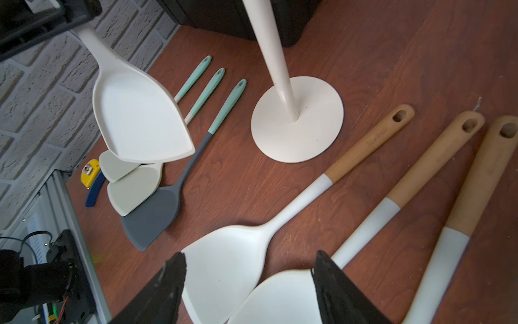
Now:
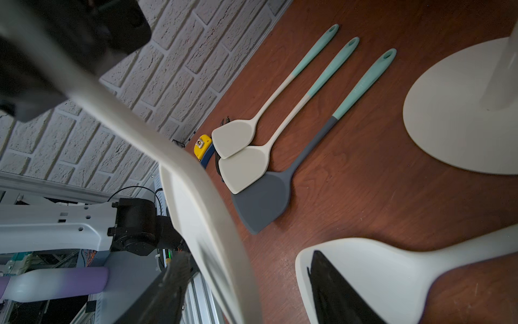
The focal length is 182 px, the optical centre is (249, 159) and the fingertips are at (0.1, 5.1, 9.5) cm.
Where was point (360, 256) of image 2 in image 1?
[224, 242]
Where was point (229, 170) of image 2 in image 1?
[118, 193]
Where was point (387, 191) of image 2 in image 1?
[245, 185]
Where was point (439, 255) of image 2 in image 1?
[270, 223]
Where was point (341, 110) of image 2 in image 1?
[214, 126]
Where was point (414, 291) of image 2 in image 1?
[257, 255]
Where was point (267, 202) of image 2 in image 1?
[157, 216]
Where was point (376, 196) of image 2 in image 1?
[239, 191]
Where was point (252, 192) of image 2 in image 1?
[142, 210]
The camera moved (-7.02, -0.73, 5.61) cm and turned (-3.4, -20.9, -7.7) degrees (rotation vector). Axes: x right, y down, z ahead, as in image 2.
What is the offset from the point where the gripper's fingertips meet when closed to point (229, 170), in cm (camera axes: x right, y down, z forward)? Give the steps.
Match in image 1: (118, 193)
Lens distortion: small
With the camera's turn undone = (118, 193) rotated by (3.4, 20.9, 7.7) degrees = (199, 166)
Parallax in x = 199 - 229 = -30 px
Pixels from centre = 199 - 249 = -50 px
Depth = (focal length × move right - pixels from centre × move ahead) / parallax = (182 × (-7.02) - (-50) × 5.61) / (-30) = (-1277.64 - (-280.5)) / (-30) = -997.14 / (-30) = 33.2 cm
Right of the camera = (x - centre x) × depth / focal length = (229 - 249) × 33.2 / 182 = -3.6 cm
Down from the camera = (y - centre y) × depth / focal length = (170 - 159) × 33.2 / 182 = 2.0 cm
From the fingertips = (right, down, depth) - fingertips = (-3.6, 2.0, 33.2) - (0.1, 5.1, 9.5) = (-3.7, -3.1, 23.7) cm
Between the fingers? no
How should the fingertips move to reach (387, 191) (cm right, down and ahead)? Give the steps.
Match in image 1: (245, 185)
Lens distortion: small
With the camera's turn undone = (245, 185) rotated by (3.4, 20.9, 7.7) degrees = (311, 179)
Parallax in x = 311 - 387 = -76 px
Pixels from centre = 311 - 249 = 62 px
Depth = (focal length × move right - pixels from centre × move ahead) / parallax = (182 × (-7.02) - 62 × 5.61) / (-76) = (-1277.64 - 347.82) / (-76) = -1625.46 / (-76) = 21.4 cm
Right of the camera ≈ 16.3 cm
Down from the camera ≈ 3.6 cm
From the fingertips = (right, down, depth) - fingertips = (16.3, 3.6, 21.4) - (0.1, 5.1, 9.5) = (16.2, -1.5, 11.9) cm
Between the fingers? no
